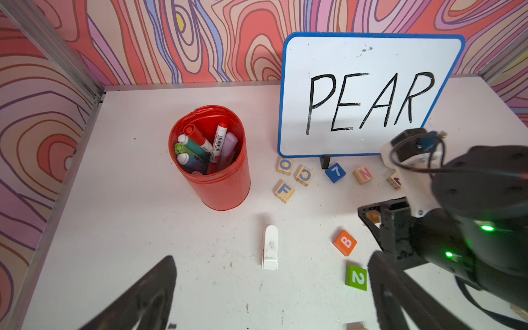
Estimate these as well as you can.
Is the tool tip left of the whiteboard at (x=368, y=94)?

Yes

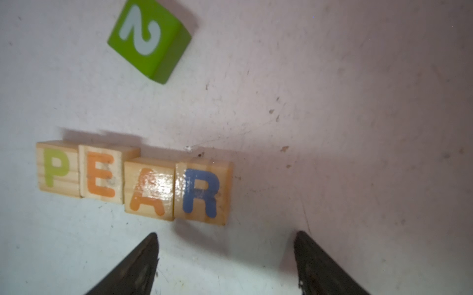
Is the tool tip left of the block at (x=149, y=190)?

No

